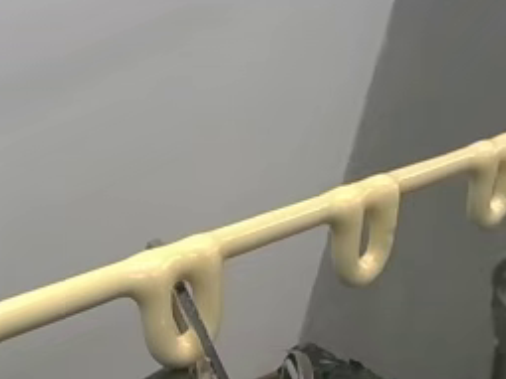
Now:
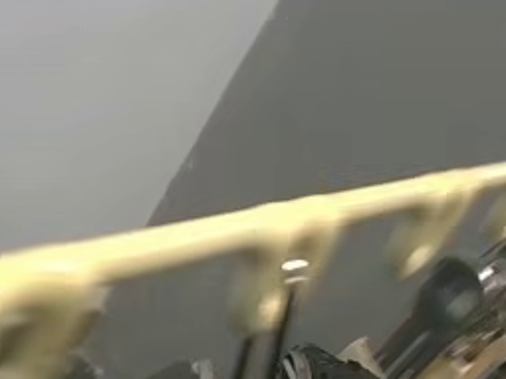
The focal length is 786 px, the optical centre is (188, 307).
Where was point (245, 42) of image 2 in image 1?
[365, 76]
